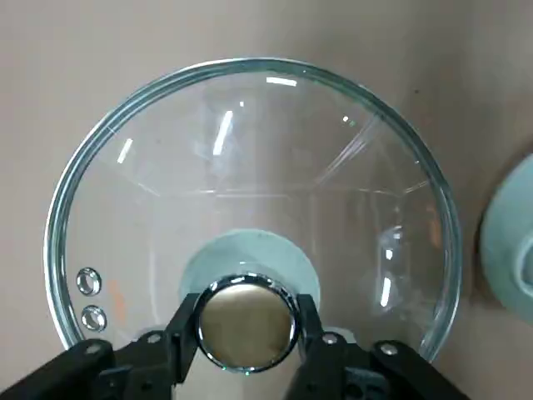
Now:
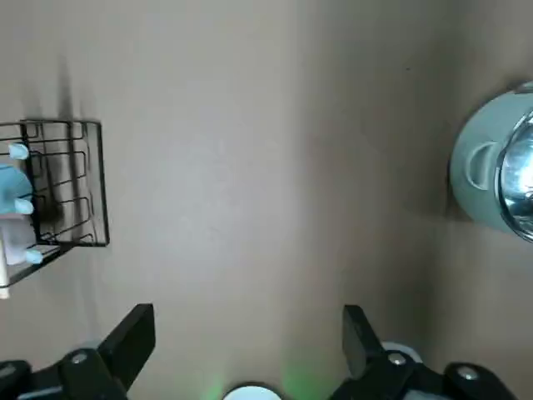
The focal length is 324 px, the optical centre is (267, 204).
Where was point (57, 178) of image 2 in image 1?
out of view
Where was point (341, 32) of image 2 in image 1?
[313, 36]
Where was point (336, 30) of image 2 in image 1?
[307, 33]
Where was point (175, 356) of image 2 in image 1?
out of view
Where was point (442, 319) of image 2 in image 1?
out of view
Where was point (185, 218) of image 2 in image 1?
hidden
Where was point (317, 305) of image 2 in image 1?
out of view
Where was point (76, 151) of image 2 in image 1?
out of view
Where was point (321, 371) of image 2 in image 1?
out of view
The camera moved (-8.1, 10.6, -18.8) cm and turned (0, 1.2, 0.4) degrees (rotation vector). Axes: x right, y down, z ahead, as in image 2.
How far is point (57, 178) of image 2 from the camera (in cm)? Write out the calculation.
Same point in image 1: out of view, so can't triangulate
Estimated depth ~ 58.6 cm
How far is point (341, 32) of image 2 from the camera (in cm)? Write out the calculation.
Same point in image 1: (313, 36)
Lens distortion: small
Without the rotation = (313, 36) rotated by (0, -1.2, -0.4) degrees = (305, 36)
Disparity in x = 305 - 341 = -36 px
Pixels from centre = 305 - 267 = 38 px
Depth = (focal length * move right - pixels from centre * move ahead) / disparity = (324 * (-8.1) - 38 * (-18.8)) / (-36) = (-2624.4 - (-714.4)) / (-36) = -1910 / (-36) = 53.1 cm
